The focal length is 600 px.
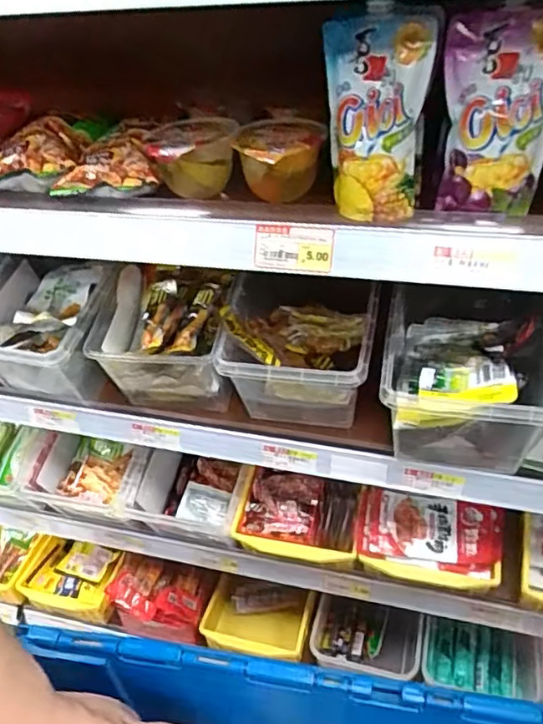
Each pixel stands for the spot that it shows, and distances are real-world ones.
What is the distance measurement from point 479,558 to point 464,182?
483 millimetres

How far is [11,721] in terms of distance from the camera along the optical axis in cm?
34.0

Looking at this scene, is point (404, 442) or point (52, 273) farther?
point (52, 273)

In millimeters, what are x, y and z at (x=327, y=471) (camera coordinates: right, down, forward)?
(66, 130, 702)

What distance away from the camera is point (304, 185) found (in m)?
0.590

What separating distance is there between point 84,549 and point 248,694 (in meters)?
0.789

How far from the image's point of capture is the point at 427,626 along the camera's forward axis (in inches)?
39.65

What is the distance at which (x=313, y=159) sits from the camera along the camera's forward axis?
0.537 metres

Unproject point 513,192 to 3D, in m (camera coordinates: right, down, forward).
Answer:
(0.200, -0.140, 0.507)

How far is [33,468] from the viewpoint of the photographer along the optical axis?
2.909ft

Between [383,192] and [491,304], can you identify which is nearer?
[383,192]

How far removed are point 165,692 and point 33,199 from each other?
0.464 m

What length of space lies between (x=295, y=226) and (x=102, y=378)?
34.2 centimetres

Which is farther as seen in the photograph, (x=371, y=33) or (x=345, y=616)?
(x=345, y=616)

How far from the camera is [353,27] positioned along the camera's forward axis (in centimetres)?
47.3

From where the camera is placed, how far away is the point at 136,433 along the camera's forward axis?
2.484 feet

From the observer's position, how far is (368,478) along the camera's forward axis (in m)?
0.693

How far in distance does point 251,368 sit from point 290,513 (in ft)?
0.993

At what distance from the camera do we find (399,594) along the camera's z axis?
83.0 centimetres

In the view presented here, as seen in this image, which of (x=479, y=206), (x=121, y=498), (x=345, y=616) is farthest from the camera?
(x=345, y=616)

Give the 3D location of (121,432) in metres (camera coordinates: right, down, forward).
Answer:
(-0.192, 0.092, 0.762)

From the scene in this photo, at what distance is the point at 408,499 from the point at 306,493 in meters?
0.144

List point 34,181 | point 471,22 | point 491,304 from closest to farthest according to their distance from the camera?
1. point 471,22
2. point 34,181
3. point 491,304
